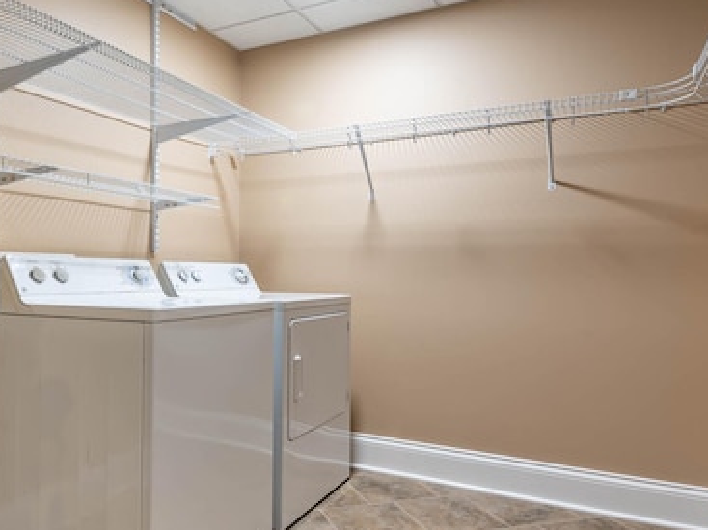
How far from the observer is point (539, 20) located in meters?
2.58

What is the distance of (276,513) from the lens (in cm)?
200

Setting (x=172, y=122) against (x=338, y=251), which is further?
(x=338, y=251)

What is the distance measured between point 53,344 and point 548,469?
6.74 feet

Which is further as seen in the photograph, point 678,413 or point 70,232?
point 678,413

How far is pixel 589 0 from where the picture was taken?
8.24 feet

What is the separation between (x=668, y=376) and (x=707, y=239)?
0.54 m

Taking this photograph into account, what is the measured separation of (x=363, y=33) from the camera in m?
2.85

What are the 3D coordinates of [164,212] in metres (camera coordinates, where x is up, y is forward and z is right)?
(0.24, 2.46, -0.88)

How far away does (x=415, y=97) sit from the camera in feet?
9.00

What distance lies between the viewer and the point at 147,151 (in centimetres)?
235

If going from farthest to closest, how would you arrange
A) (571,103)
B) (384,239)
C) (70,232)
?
(384,239)
(571,103)
(70,232)

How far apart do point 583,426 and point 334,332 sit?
110 cm

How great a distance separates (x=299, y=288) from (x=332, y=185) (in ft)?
1.84

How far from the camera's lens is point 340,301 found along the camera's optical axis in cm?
246

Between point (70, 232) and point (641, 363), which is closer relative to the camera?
point (70, 232)

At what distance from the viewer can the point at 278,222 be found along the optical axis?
298 cm

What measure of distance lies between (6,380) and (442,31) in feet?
7.74

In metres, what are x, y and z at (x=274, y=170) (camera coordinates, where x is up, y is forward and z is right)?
(0.51, 2.99, -0.45)

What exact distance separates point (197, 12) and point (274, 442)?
2.00m

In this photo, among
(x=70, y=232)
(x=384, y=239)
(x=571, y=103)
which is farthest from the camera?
(x=384, y=239)

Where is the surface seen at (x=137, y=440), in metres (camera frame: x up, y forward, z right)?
(-0.46, 1.36, -0.56)

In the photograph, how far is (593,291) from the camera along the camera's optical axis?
246 cm
